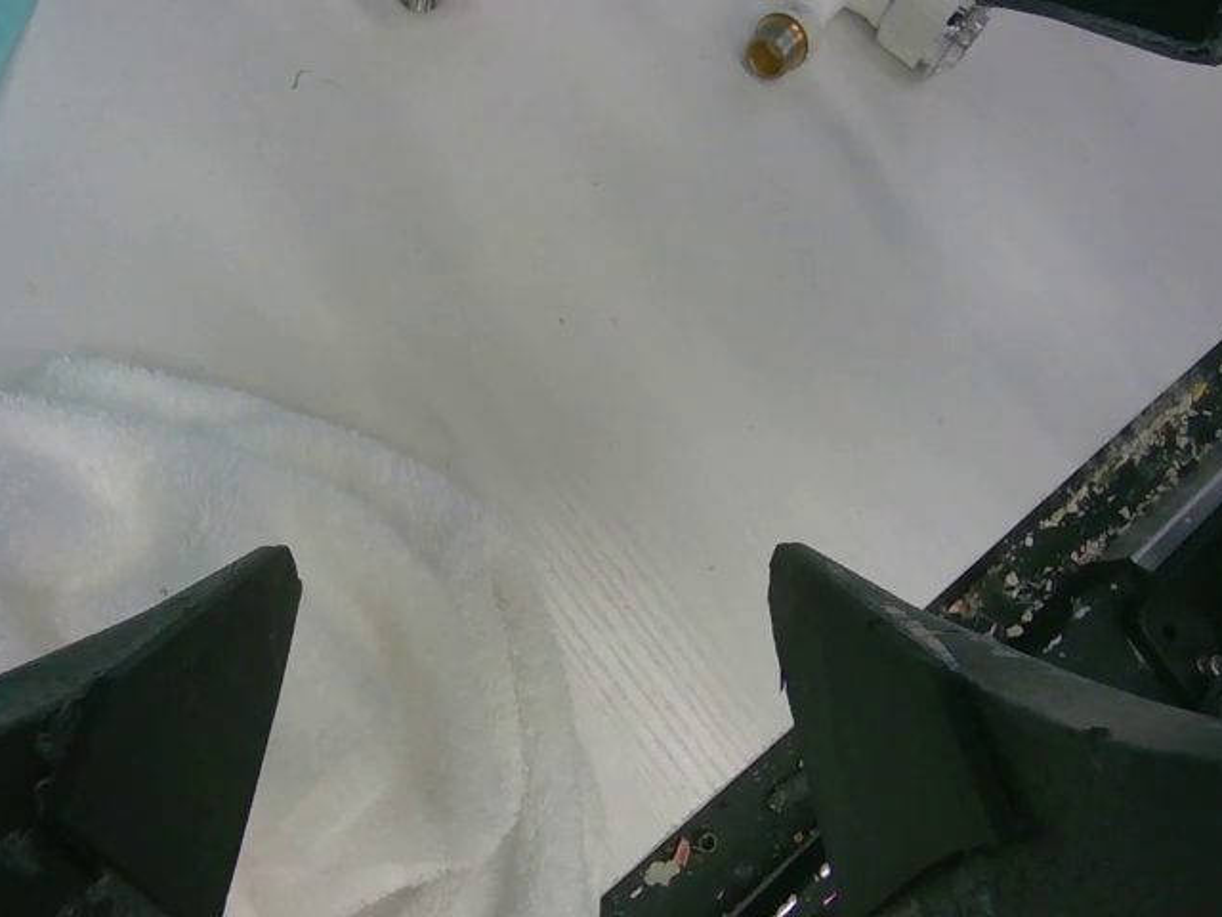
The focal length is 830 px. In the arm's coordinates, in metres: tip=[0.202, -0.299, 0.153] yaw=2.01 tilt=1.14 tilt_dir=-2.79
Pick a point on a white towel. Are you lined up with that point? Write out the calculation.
White towel: at (102, 535)
Spot straight below the gripper: (476, 602)
Gap right in the image ≈ -0.094 m
Gap up in the image ≈ 0.013 m
Image right, in the arm's axes = (cos(yaw), sin(yaw)) = (cos(2.01), sin(2.01)) = (-0.425, 0.905)
Image up, in the arm's axes = (-sin(yaw), cos(yaw)) = (-0.905, -0.425)
Move = gap right × image right + gap up × image up = -0.094 × (-0.425, 0.905) + 0.013 × (-0.905, -0.425) = (0.028, -0.091) m
Target = tip + move = (0.202, -0.299) + (0.028, -0.091) = (0.230, -0.390) m
Length of the move = √(0.028² + (-0.091)²) = 0.095 m
Lined up (within 0.02 m)? 0.095 ≥ 0.02, so no
